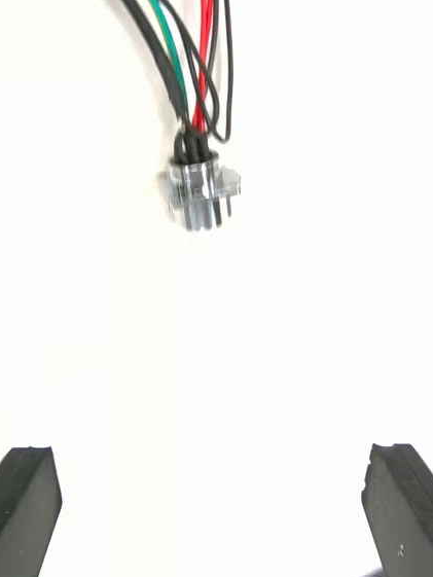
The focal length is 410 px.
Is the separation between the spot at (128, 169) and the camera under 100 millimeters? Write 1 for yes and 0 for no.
0

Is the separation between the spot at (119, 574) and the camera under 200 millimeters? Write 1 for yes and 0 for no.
0

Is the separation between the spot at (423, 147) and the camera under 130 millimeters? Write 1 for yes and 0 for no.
0

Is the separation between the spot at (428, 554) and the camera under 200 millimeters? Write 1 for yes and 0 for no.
1

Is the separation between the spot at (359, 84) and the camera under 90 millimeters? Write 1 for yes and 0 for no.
0

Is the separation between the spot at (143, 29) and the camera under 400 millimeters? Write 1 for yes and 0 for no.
1

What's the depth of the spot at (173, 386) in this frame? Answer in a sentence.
The z-distance from the camera to the spot at (173, 386) is 228 millimeters.

